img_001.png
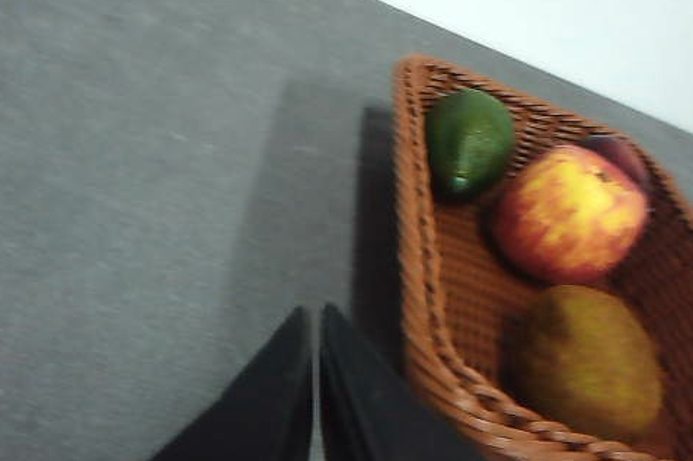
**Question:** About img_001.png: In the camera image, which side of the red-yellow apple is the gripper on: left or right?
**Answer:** left

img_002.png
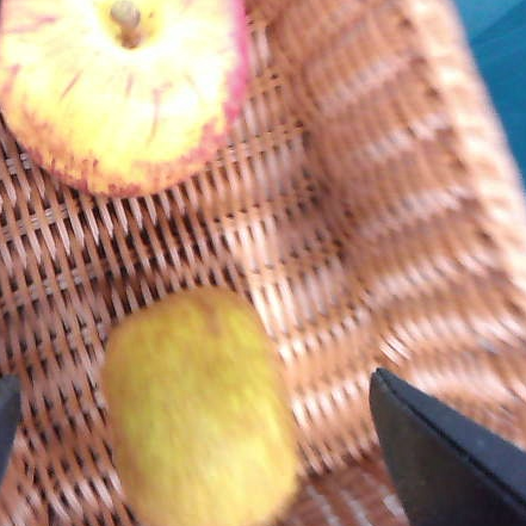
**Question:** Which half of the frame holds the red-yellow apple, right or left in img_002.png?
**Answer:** left

